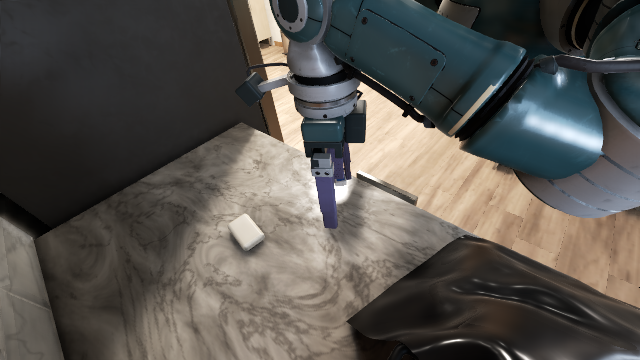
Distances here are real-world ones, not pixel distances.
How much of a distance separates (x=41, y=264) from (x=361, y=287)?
27.06 inches

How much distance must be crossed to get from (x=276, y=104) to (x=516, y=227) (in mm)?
2501

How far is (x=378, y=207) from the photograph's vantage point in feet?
1.84

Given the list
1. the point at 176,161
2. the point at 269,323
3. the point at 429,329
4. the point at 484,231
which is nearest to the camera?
the point at 429,329

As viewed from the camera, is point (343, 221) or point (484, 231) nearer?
point (343, 221)

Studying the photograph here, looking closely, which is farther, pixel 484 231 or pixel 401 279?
pixel 484 231

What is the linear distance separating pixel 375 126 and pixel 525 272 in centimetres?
216.2

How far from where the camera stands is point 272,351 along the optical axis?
38.4 cm

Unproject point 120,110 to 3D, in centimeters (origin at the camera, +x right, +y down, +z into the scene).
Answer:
(-50.7, -17.7, 64.2)

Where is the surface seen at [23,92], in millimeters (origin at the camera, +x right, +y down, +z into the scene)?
(-601, -177, 511)

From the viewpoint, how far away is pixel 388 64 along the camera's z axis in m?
0.17

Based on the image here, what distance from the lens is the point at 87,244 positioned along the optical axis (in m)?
0.58

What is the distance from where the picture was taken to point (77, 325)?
0.45m

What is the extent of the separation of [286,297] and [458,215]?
1.47 metres

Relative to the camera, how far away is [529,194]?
163.5cm

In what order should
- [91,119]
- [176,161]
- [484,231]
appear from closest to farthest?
[91,119] → [176,161] → [484,231]

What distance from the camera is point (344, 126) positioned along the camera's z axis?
0.833 feet

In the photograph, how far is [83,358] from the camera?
0.41m

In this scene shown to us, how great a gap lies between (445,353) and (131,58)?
82.5cm

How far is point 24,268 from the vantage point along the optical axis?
485mm

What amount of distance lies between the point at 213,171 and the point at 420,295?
605mm

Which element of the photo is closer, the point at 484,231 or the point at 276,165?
the point at 276,165

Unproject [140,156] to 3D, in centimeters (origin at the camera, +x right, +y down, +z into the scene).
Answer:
(-51.1, -6.7, 71.9)
